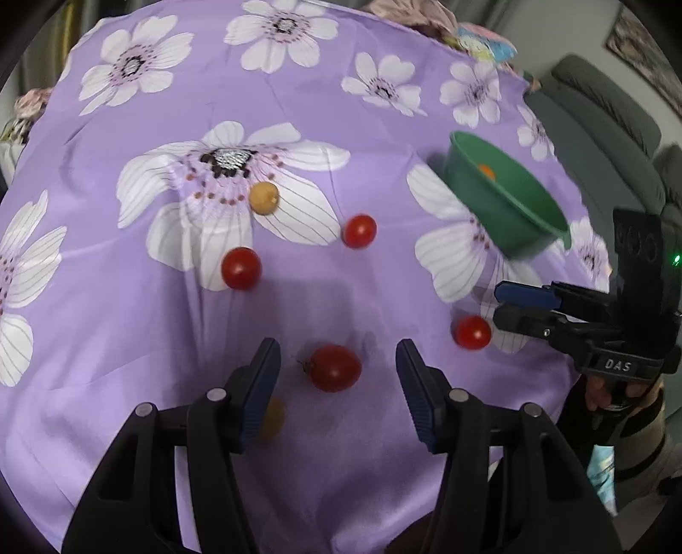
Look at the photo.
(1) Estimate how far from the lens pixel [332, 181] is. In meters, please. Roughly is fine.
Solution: roughly 0.24 m
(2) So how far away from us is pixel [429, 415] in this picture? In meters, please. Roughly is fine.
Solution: roughly 0.07 m
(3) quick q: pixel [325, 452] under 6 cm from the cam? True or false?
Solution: false
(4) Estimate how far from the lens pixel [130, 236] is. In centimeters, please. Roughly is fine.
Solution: roughly 15 cm
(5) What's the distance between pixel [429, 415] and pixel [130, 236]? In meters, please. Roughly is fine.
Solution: roughly 0.21 m
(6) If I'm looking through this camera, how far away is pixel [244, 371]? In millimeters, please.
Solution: roughly 88 mm
